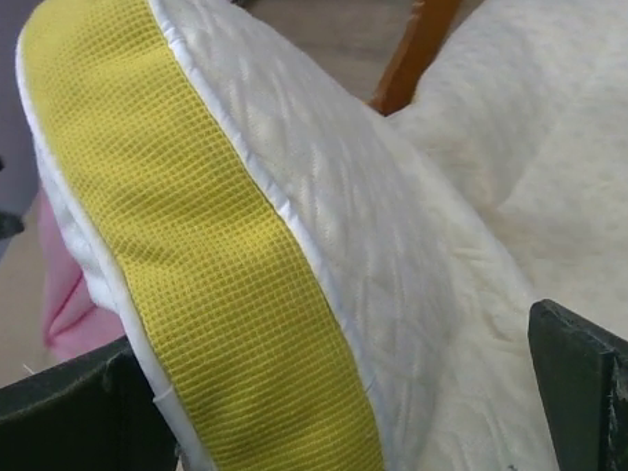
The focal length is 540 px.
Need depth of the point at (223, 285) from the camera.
10.5 cm
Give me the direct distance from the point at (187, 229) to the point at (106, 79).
3.7 cm
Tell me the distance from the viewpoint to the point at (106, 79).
11.8 cm
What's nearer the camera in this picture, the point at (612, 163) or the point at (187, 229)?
the point at (187, 229)
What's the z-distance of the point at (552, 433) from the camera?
12.5 cm
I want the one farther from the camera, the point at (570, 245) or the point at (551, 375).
the point at (570, 245)
